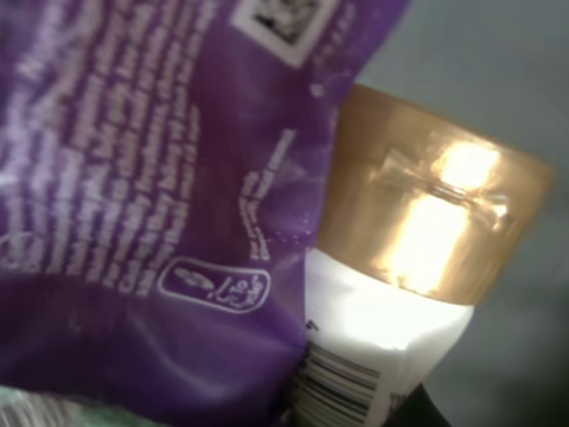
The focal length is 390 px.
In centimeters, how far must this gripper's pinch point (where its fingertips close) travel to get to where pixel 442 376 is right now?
5.5

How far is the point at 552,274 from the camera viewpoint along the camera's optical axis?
114mm

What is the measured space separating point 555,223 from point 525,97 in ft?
0.131

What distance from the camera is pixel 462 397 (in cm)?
12.2

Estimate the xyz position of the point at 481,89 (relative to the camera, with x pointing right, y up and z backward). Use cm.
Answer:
(5.6, 3.5, -10.5)

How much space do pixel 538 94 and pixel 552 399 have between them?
92 mm

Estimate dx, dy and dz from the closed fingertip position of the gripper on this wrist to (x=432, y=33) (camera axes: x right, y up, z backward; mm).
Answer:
(34, 84, -10)

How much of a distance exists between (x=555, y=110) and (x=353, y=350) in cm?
9.3

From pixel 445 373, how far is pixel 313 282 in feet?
0.265

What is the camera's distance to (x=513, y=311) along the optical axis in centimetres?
11.6

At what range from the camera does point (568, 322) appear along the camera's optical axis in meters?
0.115

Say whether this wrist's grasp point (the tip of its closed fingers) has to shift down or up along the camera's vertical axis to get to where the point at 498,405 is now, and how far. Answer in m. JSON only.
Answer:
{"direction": "down", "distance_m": 0.029}

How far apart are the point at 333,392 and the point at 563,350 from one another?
0.097 m

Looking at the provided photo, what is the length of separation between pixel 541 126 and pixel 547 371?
7.7 centimetres

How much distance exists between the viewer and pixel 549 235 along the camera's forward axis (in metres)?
0.112

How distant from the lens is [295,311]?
0.069m

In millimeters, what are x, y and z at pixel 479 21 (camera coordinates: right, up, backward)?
(53, 52, -100)

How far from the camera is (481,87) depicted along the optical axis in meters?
0.105

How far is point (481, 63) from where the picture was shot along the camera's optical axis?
103 millimetres

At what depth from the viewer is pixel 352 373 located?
0.064m

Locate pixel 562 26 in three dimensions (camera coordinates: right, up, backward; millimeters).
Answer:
(76, 51, -99)
